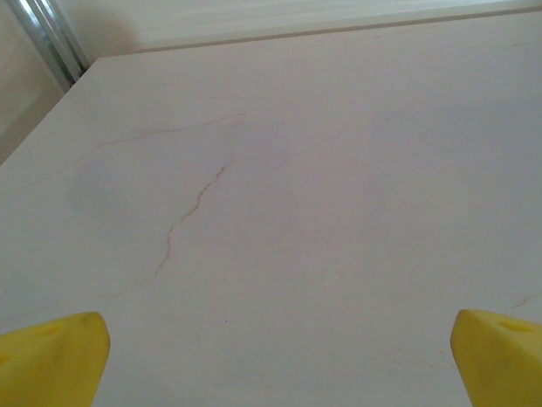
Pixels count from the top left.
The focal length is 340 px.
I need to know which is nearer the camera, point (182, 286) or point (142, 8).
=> point (182, 286)
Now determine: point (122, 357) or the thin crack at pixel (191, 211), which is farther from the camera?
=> the thin crack at pixel (191, 211)
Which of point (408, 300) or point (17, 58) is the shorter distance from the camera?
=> point (408, 300)
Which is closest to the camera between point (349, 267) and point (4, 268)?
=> point (349, 267)
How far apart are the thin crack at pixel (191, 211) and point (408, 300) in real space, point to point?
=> 0.141 m
